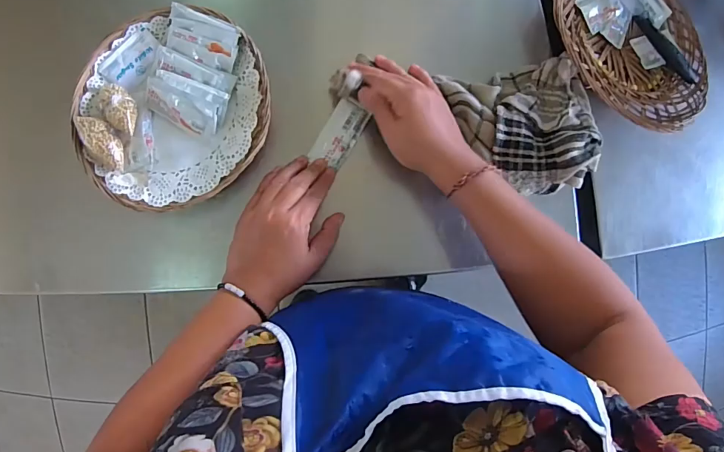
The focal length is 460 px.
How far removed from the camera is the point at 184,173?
0.42 metres

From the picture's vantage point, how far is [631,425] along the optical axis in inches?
7.66

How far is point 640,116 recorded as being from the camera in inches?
17.92

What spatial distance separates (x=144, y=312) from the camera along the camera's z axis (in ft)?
4.12

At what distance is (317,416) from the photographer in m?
0.24

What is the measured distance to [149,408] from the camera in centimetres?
31.6

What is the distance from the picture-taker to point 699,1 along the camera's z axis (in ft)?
2.09

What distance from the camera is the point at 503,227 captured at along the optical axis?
0.37 meters

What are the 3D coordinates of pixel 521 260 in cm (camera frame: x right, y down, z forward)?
(13.1, 2.9, 36.0)

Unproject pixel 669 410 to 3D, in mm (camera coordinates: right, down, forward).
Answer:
(179, 110, 208)

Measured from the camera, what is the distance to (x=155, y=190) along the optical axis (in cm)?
41.4

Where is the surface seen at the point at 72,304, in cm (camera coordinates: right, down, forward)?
(-92.5, 25.6, 123.8)
